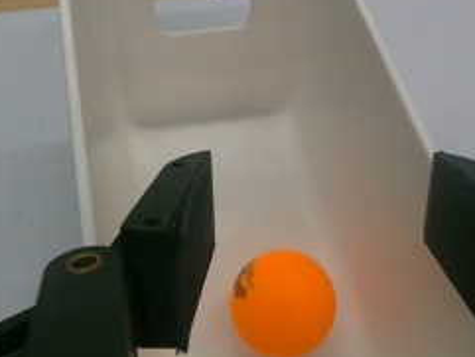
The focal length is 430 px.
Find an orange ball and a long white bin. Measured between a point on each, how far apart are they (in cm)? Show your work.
Orange ball: pixel (284, 302), depth: about 16.3 cm
Long white bin: pixel (105, 62), depth: about 18.0 cm
Offset in the image plane: about 12.2 cm
Depth offset = 18.0 - 16.3 = 1.7 cm
Total distance = sqrt(offset in the image plane^2 + depth offset^2) = sqrt(12.2^2 + 1.7^2) = 12.3 cm
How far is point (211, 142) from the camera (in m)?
0.229
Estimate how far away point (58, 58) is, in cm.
24.9
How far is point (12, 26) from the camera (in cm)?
25.6
